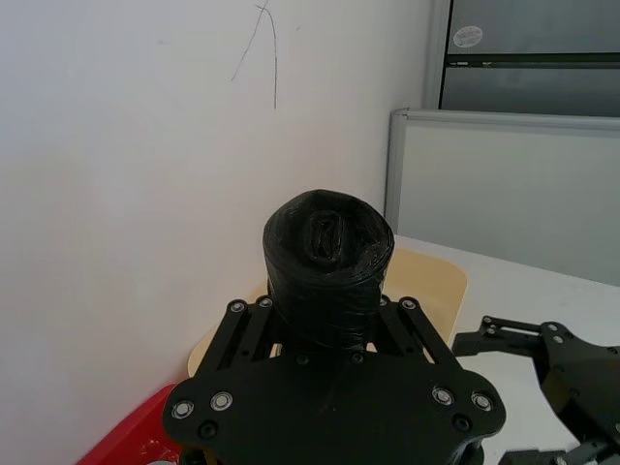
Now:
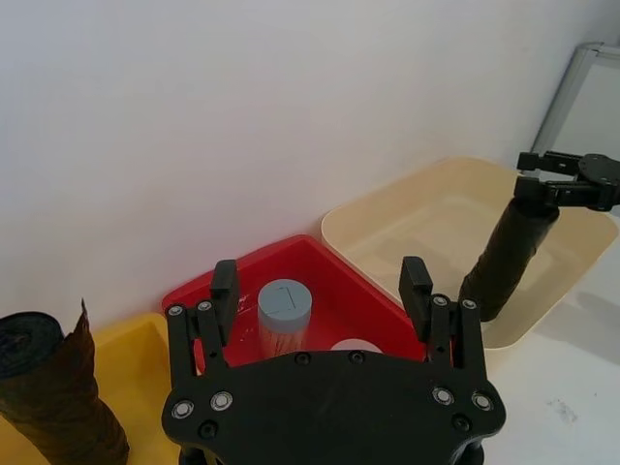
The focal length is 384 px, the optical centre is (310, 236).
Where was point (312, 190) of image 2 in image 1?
[167, 332]
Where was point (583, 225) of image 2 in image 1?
[440, 275]
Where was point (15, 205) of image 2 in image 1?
out of view
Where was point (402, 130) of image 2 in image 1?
[251, 236]
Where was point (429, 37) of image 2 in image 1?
[249, 149]
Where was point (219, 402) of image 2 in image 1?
on the gripper
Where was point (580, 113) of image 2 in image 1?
[412, 166]
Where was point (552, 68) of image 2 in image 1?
[376, 135]
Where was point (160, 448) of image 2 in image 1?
out of view
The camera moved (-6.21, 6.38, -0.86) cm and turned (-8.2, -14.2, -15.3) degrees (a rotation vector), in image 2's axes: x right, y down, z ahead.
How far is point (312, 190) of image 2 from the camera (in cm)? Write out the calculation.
Same point in image 1: (167, 332)
Lens distortion: small
Without the rotation = (167, 332) rotated by (8.2, 14.2, 15.3) degrees = (258, 246)
Disparity in y = 246 - 190 = 56 px
Pixels from centre = 246 - 236 = 10 px
Depth = (focal length * move down - pixels from centre * move ahead) / disparity = (384 * 6.38 - 10 * (-0.86)) / 56 = (2449.92 - (-8.6)) / 56 = 2458.52 / 56 = 43.9 cm
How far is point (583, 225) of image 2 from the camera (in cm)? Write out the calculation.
Same point in image 1: (440, 275)
Lens distortion: small
Without the rotation = (440, 275) rotated by (8.2, 14.2, 15.3) degrees = (545, 272)
Disparity in y = 272 - 225 = 47 px
Pixels from centre = 272 - 236 = 36 px
Depth = (focal length * move down - pixels from centre * move ahead) / disparity = (384 * 6.38 - 36 * (-0.86)) / 47 = (2449.92 - (-30.96)) / 47 = 2480.88 / 47 = 52.8 cm
